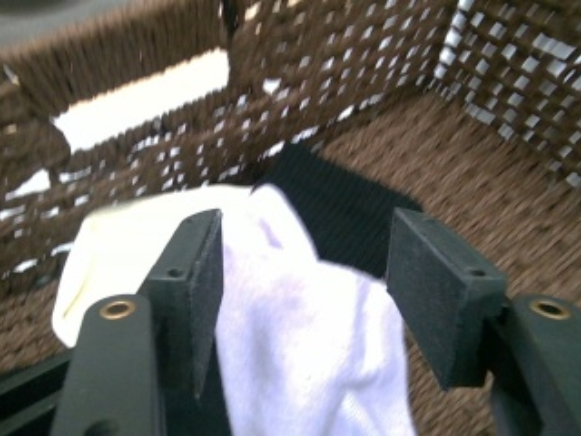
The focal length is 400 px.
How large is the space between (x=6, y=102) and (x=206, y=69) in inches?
3.01

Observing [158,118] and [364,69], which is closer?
[158,118]

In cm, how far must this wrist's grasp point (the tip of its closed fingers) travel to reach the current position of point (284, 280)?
3.2

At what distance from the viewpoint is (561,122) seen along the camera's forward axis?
0.215 metres

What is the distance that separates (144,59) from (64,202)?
0.072m

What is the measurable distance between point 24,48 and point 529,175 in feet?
0.827

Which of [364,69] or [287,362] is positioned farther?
[364,69]

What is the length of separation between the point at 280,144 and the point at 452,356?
17.1 cm

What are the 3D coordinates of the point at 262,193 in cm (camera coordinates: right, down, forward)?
(-1.2, -1.0, 16.8)

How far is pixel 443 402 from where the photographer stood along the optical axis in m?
0.168

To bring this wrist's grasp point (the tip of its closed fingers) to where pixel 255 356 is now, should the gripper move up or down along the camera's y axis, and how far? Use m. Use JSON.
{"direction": "down", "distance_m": 0.042}

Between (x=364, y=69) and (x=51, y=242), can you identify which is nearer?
(x=51, y=242)

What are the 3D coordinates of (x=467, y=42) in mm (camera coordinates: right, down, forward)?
(103, -102, 236)

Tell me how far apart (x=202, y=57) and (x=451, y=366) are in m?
0.146

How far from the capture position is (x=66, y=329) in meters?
0.160

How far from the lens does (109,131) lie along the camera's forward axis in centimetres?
16.1

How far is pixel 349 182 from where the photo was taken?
177 millimetres

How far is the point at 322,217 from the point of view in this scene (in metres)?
0.173

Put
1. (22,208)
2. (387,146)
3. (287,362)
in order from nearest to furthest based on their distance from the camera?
(287,362), (22,208), (387,146)

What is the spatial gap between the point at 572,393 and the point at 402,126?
8.64 inches

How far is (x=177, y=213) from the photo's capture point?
190mm

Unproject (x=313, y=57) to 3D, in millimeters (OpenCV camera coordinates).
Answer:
(11, -80, 197)

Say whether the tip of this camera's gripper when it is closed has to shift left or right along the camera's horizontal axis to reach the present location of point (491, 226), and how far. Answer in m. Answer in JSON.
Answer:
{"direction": "right", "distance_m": 0.104}

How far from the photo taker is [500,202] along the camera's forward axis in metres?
0.224

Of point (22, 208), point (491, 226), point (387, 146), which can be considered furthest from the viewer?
point (387, 146)

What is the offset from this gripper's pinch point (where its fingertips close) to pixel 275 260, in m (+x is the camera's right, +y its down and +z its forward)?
(-0.008, 0.008, 0.030)

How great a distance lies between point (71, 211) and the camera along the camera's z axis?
171mm
